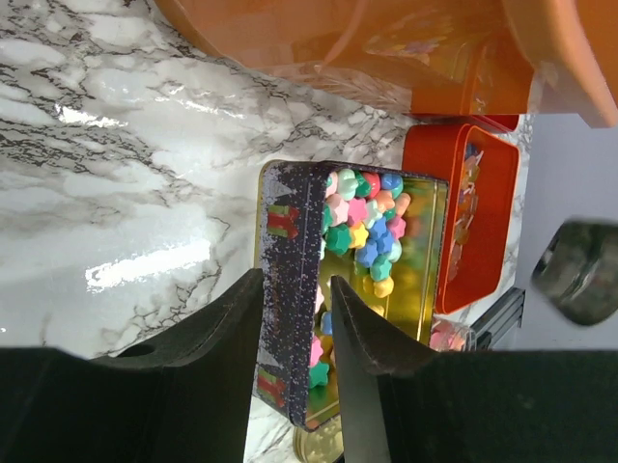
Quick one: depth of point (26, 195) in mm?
Approximately 154 mm
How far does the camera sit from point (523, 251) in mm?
Approximately 797 mm
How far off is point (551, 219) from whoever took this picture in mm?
Approximately 756 mm
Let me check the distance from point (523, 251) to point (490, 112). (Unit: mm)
Approximately 662 mm
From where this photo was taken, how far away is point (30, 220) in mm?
Approximately 157 mm
